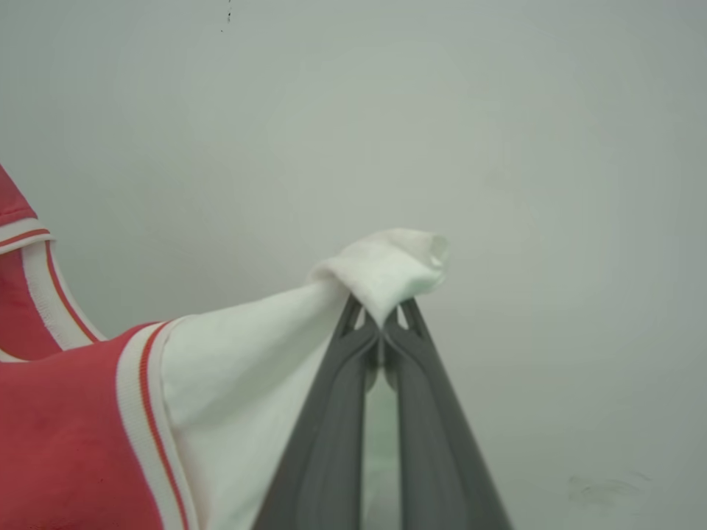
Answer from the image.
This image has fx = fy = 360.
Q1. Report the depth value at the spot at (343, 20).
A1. 37.9 cm

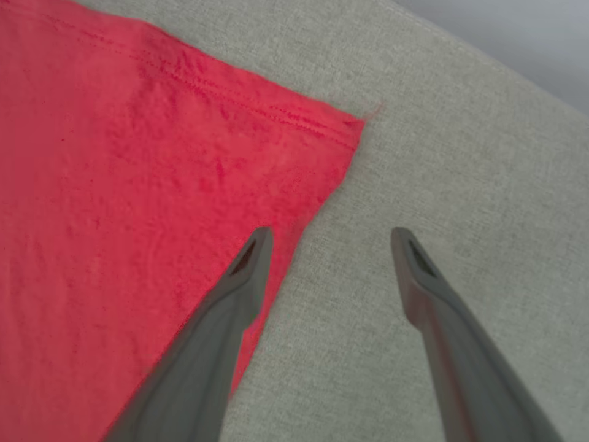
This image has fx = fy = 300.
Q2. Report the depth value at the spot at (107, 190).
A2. 15.8 cm

